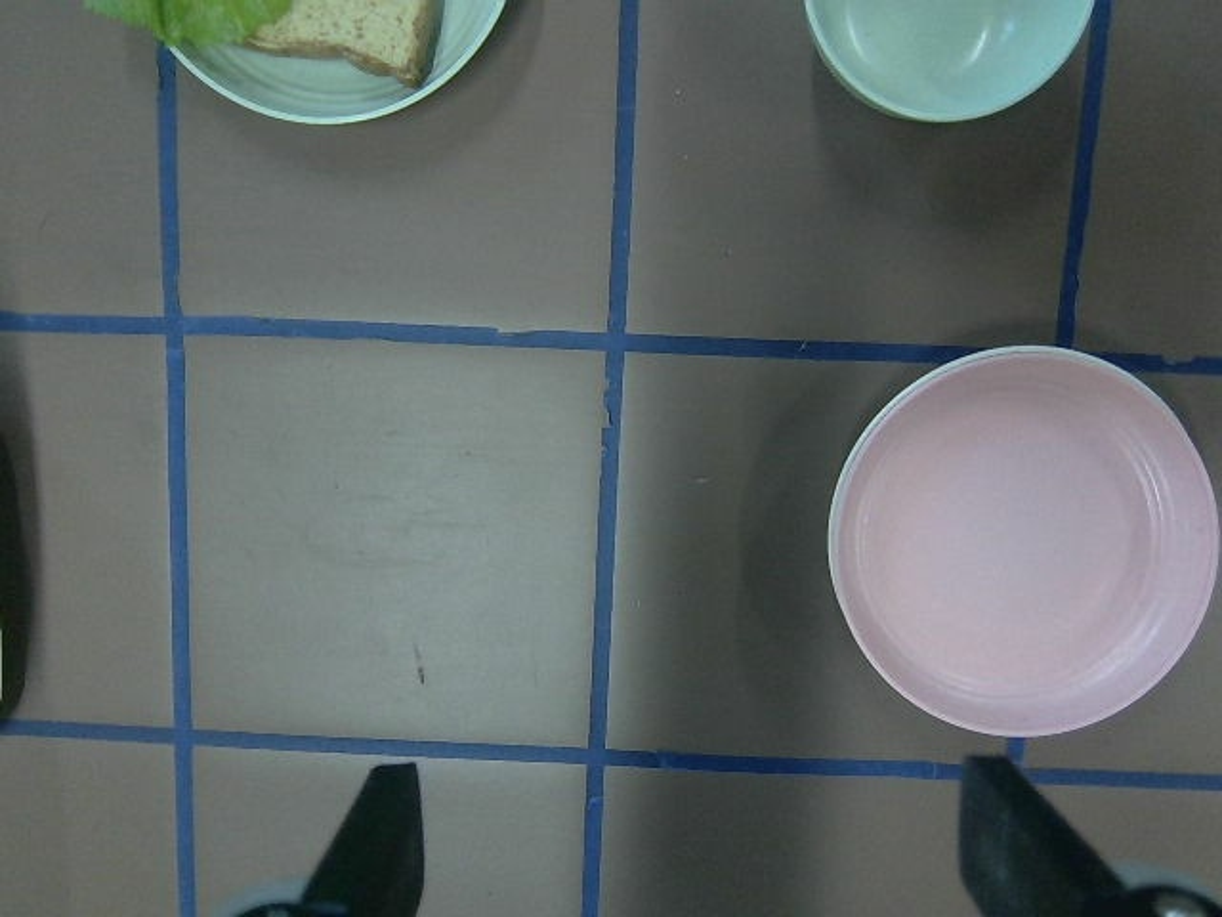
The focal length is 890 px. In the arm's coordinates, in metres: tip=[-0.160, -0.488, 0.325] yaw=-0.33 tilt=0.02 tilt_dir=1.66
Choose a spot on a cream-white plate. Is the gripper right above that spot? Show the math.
Cream-white plate: at (302, 90)
Going straight down, the gripper lands at: (647, 505)
Offset right in the picture ≈ -0.175 m
Offset up in the picture ≈ 0.223 m
Picture right, in the arm's axes = (cos(yaw), sin(yaw)) = (cos(-0.33), sin(-0.33)) = (0.946, -0.324)
Picture up, in the arm's axes = (-sin(yaw), cos(yaw)) = (0.324, 0.946)
Move = offset right × picture right + offset up × picture up = -0.175 × (0.946, -0.324) + 0.223 × (0.324, 0.946) = (-0.093, 0.268) m
New position = tip + move = (-0.160, -0.488) + (-0.093, 0.268) = (-0.253, -0.220) m
Length of the move = √((-0.093)² + 0.268²) = 0.284 m
Lined up (within 0.02 m)? 0.284 ≥ 0.02, so no
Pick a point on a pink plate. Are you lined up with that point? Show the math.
Pink plate: at (1024, 526)
Going straight down, the gripper lands at: (647, 505)
Offset right in the picture ≈ 0.207 m
Offset up in the picture ≈ -0.014 m
Picture right, in the arm's axes = (cos(yaw), sin(yaw)) = (cos(-0.33), sin(-0.33)) = (0.946, -0.324)
Picture up, in the arm's axes = (-sin(yaw), cos(yaw)) = (0.324, 0.946)
Move = offset right × picture right + offset up × picture up = 0.207 × (0.946, -0.324) + (-0.014) × (0.324, 0.946) = (0.191, -0.080) m
New position = tip + move = (-0.160, -0.488) + (0.191, -0.080) = (0.031, -0.568) m
Length of the move = √(0.191² + (-0.080)²) = 0.207 m
Lined up (within 0.02 m)? 0.207 ≥ 0.02, so no
